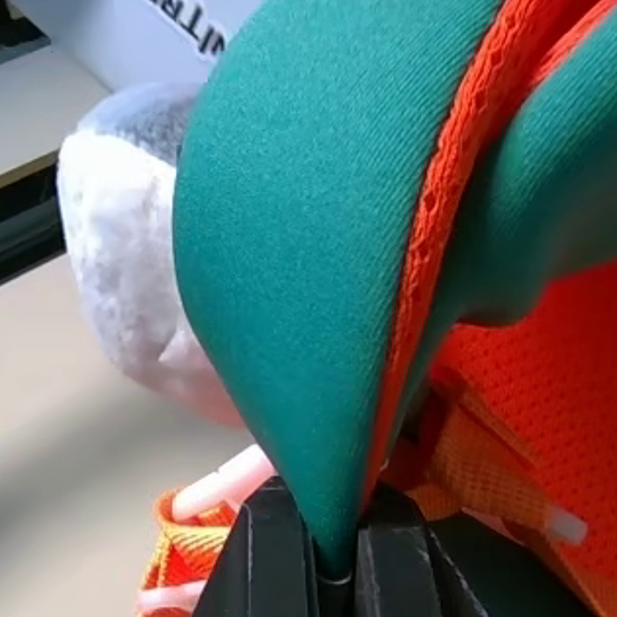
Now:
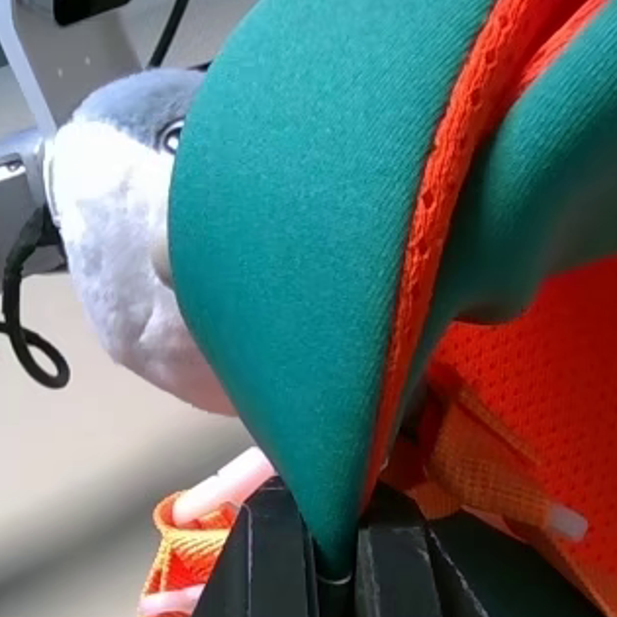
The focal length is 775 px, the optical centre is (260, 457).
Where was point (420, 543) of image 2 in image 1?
on the gripper
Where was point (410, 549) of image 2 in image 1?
on the gripper
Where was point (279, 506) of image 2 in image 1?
on the gripper
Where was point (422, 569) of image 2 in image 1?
on the gripper
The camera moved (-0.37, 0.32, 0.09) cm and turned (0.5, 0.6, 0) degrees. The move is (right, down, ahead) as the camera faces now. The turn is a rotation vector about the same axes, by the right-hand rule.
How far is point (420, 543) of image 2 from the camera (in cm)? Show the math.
Match in image 1: it moves with the camera, so can't triangulate
Estimated depth ≈ 10.0 cm
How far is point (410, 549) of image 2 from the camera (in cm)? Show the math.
Match in image 1: it moves with the camera, so can't triangulate
Estimated depth ≈ 9.9 cm
